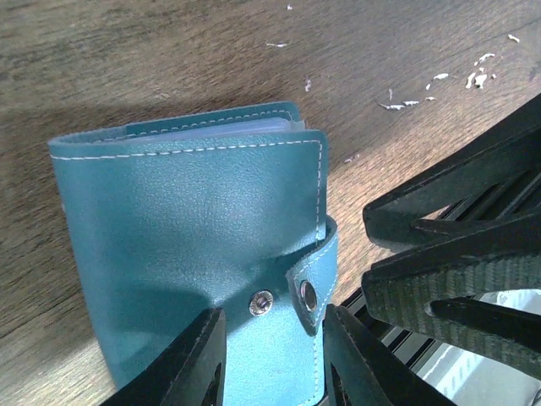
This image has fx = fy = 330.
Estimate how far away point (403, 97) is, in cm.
15.4
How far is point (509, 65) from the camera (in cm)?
20.2
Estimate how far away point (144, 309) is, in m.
0.088
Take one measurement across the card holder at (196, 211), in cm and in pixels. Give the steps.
Actual size ≈ 7.9 cm
Edge pixels: (81, 284), (337, 247)
Size in the image = √((337 - 81)² + (284 - 247)²) = 259 px
